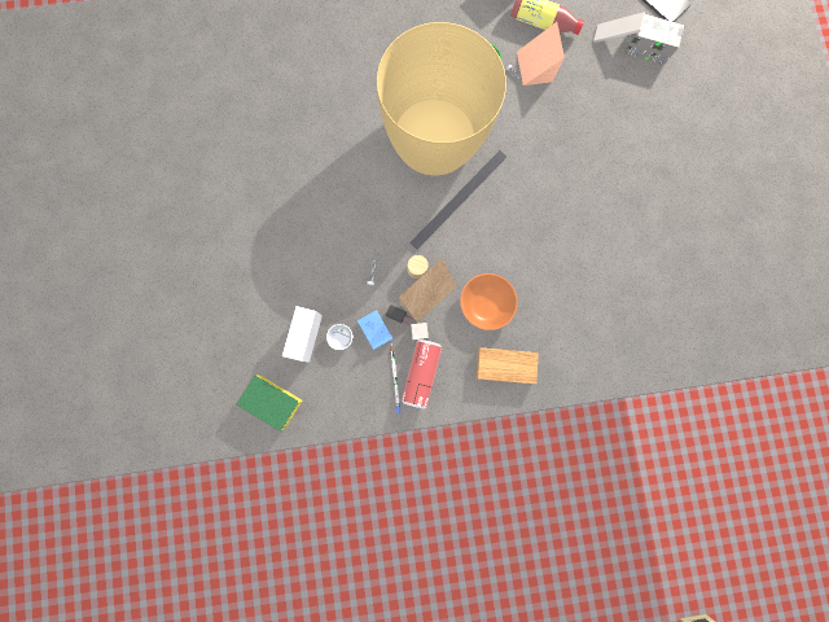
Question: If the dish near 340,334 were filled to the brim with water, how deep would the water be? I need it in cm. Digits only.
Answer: 1.8

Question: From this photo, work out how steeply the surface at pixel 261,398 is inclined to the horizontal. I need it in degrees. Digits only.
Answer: 0

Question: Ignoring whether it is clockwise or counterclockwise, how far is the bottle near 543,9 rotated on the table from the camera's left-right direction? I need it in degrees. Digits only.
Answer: 21

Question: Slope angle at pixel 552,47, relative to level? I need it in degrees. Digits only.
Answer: 52

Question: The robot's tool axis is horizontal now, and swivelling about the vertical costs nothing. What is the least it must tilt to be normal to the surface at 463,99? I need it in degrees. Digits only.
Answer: 14

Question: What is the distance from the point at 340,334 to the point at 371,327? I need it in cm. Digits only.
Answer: 6.9

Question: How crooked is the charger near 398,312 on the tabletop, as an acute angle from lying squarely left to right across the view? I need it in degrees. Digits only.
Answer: 26

